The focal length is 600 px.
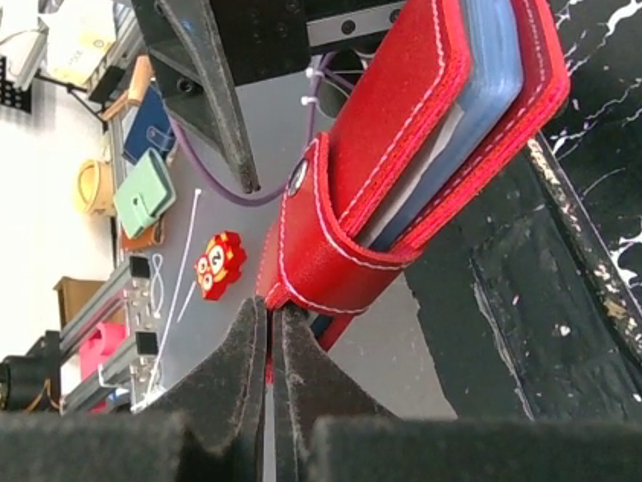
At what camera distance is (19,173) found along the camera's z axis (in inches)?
97.72

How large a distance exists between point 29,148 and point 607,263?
8.839ft

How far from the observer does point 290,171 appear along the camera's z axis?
590mm

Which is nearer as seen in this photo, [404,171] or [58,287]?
[404,171]

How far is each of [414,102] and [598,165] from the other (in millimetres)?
310

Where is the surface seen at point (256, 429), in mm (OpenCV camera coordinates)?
(-8, 23, 72)

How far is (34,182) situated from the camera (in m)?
2.51

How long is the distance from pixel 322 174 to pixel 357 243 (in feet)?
0.05

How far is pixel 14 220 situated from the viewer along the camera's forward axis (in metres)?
2.37

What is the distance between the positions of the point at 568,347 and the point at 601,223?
7.6 cm

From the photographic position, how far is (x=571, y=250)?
1.236 feet

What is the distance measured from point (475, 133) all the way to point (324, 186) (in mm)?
34

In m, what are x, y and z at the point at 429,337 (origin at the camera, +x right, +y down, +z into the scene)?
(0.077, 0.069, 0.438)

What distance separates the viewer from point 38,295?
2.30 meters

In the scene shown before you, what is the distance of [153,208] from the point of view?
29.54 inches

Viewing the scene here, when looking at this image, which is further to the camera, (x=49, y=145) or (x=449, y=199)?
(x=49, y=145)

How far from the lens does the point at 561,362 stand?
14.51 inches

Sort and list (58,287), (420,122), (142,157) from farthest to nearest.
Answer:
(58,287)
(142,157)
(420,122)

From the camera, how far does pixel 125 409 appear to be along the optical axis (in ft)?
2.58

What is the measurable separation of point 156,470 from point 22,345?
245.2cm

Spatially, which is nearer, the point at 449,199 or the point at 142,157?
the point at 449,199

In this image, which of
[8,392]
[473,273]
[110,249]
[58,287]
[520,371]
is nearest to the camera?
[520,371]

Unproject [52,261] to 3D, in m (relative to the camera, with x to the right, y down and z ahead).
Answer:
(-1.112, 0.085, 2.403)
